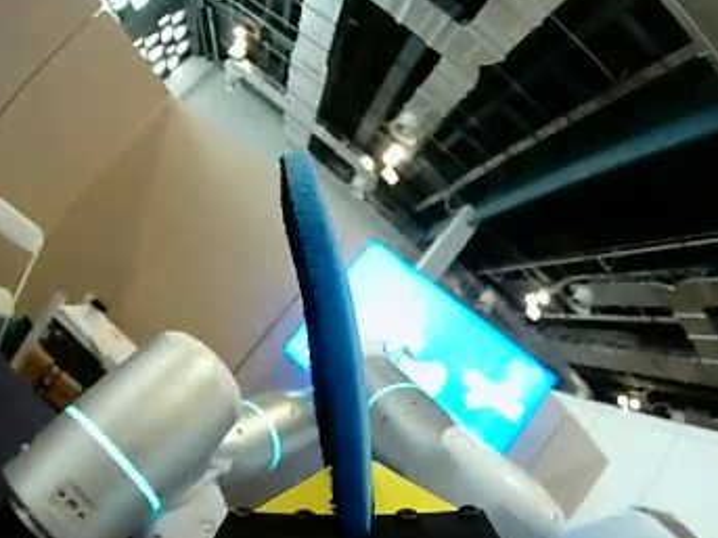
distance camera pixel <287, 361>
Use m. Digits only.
2.21
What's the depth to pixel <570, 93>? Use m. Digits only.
3.94
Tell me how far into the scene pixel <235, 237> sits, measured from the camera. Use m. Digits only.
2.31
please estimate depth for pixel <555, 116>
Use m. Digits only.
4.32
